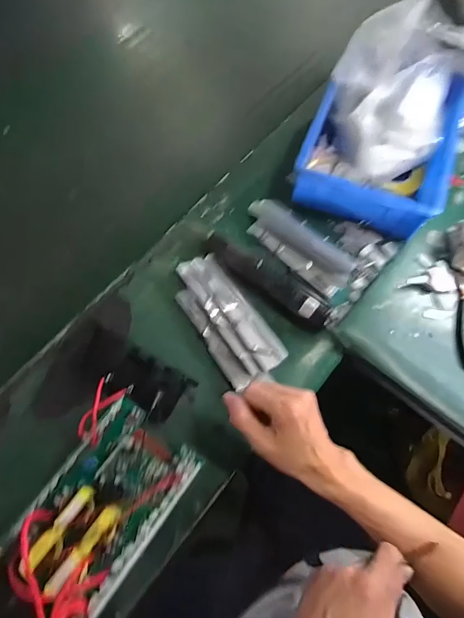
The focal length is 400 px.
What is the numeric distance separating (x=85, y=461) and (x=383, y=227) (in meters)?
0.50

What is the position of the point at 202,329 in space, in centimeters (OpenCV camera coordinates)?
(-3.9, 2.7, 51.9)

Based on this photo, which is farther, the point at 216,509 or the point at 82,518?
the point at 216,509

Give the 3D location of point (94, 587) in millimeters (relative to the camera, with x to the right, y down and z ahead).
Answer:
(-132, 267, 379)

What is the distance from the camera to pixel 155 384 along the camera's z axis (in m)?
0.48

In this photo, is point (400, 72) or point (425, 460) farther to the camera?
point (425, 460)

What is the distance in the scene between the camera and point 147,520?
0.41m

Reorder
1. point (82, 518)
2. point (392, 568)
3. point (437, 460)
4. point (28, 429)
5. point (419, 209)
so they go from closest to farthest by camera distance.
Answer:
point (392, 568), point (82, 518), point (28, 429), point (419, 209), point (437, 460)

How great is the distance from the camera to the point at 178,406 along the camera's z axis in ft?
1.63

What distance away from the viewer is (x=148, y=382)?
48.3cm

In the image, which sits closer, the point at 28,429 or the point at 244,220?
the point at 28,429

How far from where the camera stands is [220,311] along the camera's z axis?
51.9 centimetres

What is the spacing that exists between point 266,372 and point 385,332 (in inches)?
7.12

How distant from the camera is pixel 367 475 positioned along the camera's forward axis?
40.5 cm

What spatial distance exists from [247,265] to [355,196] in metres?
0.18

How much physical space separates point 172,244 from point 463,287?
1.387ft

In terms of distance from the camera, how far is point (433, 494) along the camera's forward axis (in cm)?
101.1

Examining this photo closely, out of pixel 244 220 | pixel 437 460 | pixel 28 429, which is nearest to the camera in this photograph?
pixel 28 429

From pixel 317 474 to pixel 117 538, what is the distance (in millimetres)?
211

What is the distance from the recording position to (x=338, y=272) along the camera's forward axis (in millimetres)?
561

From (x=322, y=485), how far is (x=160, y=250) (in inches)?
14.77

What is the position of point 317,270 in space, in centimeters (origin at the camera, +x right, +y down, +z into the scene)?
(12.2, -5.4, 56.4)

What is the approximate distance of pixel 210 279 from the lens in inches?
21.24
